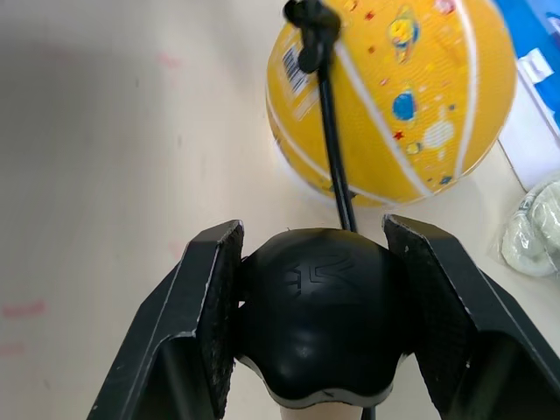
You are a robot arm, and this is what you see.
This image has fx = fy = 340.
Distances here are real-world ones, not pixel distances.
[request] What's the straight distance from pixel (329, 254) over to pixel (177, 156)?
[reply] 22.2cm
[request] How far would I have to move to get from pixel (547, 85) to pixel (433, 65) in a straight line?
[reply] 31.3cm
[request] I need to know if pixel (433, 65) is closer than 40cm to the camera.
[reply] yes
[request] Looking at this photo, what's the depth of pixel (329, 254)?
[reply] 7.9cm
